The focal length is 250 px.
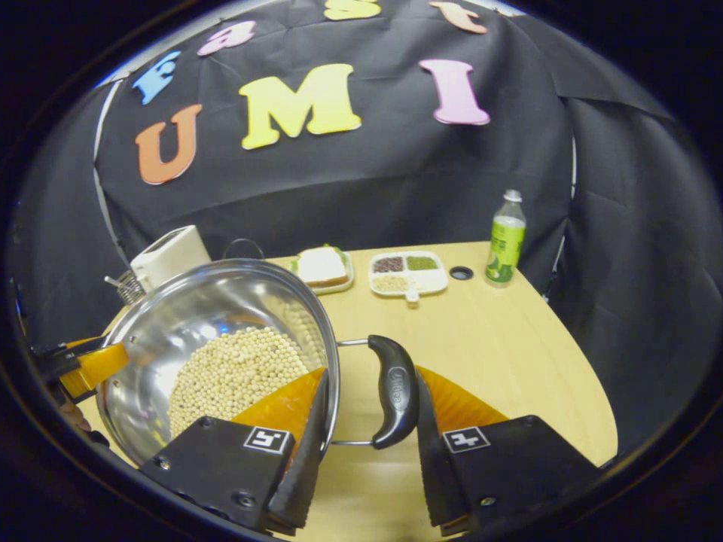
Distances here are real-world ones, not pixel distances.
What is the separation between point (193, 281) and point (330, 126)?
0.612 meters

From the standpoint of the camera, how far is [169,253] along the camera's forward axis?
45.5cm

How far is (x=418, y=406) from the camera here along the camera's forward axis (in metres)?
0.096

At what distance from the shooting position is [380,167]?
0.643m

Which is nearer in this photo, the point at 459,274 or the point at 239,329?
the point at 239,329

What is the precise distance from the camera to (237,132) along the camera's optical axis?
22.32 inches

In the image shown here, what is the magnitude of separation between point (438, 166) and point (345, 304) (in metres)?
0.522

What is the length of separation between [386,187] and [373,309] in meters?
0.433

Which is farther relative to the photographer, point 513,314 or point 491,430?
point 513,314

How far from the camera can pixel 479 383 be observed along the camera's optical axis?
269 millimetres

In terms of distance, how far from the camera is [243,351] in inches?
8.30

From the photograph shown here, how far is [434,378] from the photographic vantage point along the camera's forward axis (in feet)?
0.389

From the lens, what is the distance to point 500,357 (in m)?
0.298

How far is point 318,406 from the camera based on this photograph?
0.308ft

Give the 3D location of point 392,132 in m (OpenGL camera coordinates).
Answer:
(0.086, 0.450, -0.583)

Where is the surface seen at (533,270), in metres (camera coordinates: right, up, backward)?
(0.671, 0.006, -0.776)

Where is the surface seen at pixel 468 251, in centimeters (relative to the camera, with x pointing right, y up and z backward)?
(27.3, 5.7, -57.9)

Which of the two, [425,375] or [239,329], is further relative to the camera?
[239,329]

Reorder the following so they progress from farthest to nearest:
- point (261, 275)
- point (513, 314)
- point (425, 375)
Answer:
point (513, 314), point (261, 275), point (425, 375)

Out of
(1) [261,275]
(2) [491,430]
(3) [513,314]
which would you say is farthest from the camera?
(3) [513,314]

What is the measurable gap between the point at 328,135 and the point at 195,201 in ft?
1.649

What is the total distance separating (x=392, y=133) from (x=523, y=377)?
714 mm

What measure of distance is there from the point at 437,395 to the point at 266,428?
79 mm
